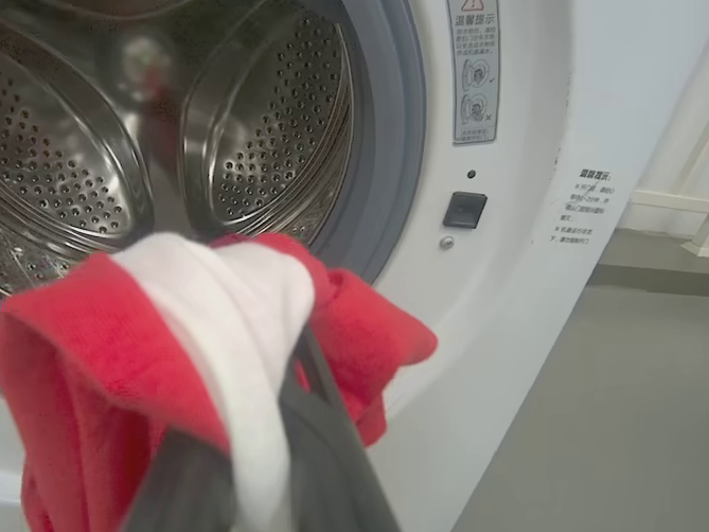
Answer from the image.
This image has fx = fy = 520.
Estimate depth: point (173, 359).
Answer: 6.6cm
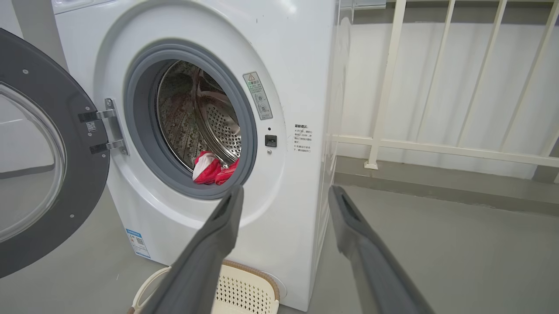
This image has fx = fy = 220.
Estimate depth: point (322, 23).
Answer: 28.3cm
